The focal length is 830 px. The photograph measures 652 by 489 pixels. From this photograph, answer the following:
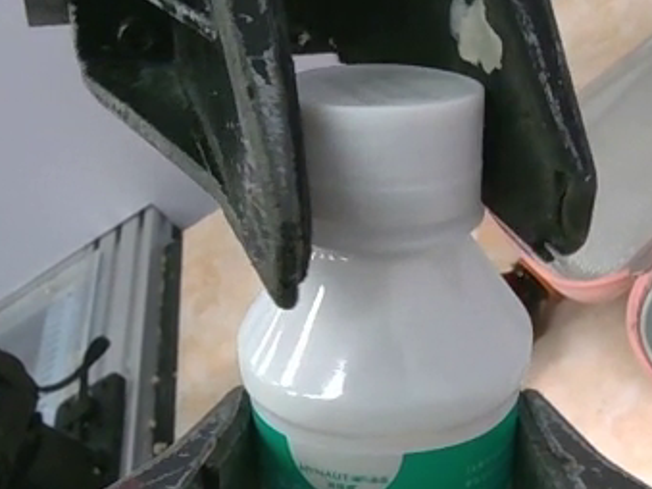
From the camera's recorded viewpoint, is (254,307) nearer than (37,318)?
Yes

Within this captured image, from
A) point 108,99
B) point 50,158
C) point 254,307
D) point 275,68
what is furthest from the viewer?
point 50,158

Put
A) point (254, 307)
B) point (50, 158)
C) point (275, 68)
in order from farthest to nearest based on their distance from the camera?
point (50, 158) → point (254, 307) → point (275, 68)

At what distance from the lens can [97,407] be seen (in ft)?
2.185

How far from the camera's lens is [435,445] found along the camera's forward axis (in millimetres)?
112

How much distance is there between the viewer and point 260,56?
0.100 m

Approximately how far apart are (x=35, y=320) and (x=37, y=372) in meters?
0.082

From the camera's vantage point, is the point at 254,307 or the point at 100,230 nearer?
the point at 254,307

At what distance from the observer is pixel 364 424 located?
4.31 inches

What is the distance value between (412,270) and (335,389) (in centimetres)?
1.9

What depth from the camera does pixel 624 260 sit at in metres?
0.368

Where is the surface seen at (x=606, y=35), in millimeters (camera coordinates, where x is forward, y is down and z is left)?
(594, -151, -205)

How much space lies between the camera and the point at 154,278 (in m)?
0.766

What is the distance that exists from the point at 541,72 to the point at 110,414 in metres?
0.603

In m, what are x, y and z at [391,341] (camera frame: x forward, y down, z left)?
(0.110, 0.013, -0.009)

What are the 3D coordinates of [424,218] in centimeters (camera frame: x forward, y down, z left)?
(10.7, -0.3, -1.3)

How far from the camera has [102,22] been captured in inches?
5.90

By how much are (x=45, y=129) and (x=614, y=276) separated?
57.5 centimetres

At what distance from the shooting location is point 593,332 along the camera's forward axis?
0.448m

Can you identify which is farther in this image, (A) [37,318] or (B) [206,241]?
(A) [37,318]

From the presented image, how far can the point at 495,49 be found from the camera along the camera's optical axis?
108mm

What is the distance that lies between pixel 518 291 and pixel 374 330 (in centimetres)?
35.8

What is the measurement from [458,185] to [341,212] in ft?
0.052
